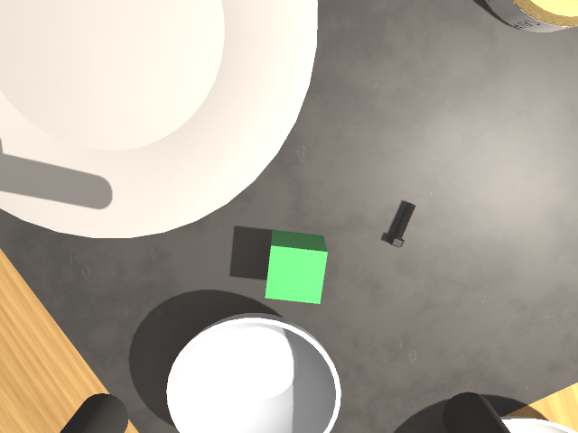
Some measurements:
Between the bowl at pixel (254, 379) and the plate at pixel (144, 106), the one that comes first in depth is the plate.
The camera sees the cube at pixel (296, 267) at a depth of 28 cm.
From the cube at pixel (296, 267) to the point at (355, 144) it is 8 cm.
